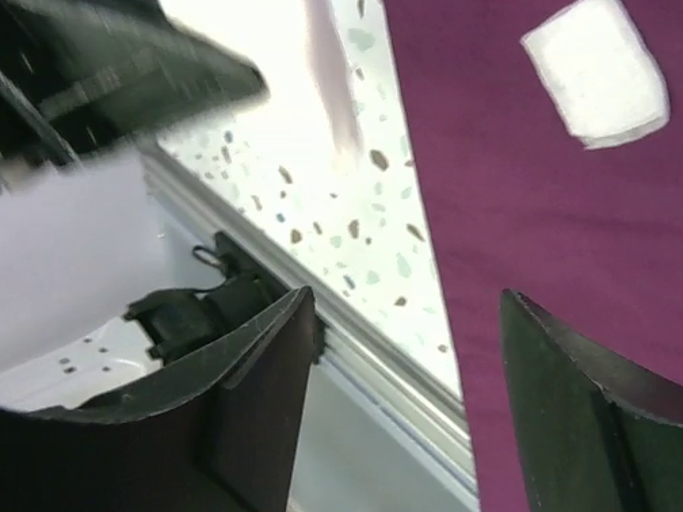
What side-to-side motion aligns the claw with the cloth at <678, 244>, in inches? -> I'd say 5.1 in to the right.
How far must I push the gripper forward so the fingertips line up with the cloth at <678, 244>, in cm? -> Around 7.9 cm to go.
